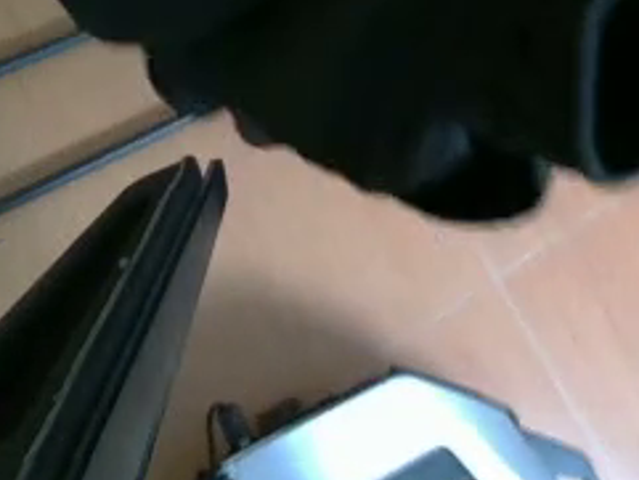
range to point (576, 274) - 5 ft
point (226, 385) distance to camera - 4 ft
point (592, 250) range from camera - 5 ft
